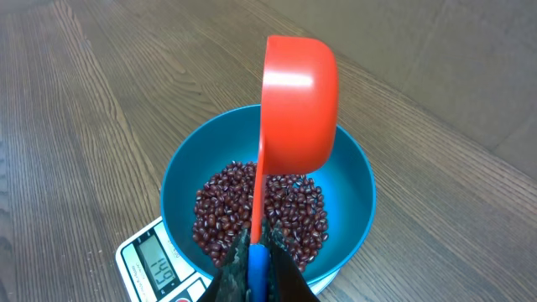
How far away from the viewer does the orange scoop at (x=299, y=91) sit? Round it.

~0.10 m

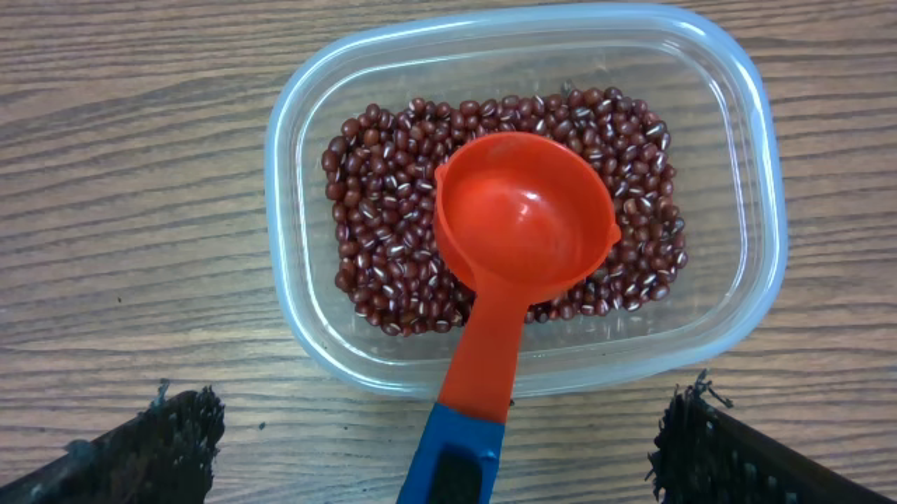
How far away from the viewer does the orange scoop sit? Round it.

~0.17 m

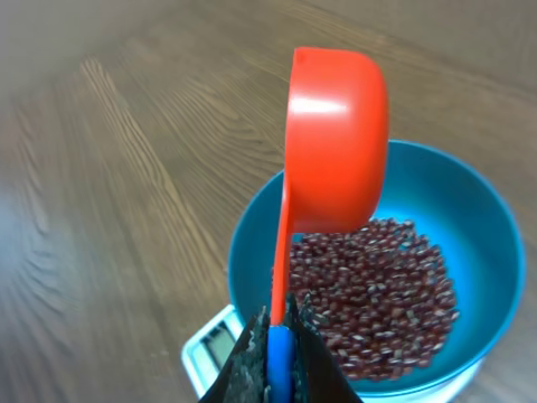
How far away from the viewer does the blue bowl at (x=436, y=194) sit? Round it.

~0.26 m

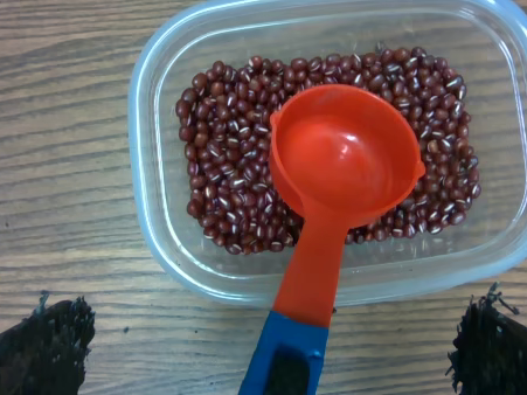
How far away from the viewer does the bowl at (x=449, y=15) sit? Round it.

~0.15 m

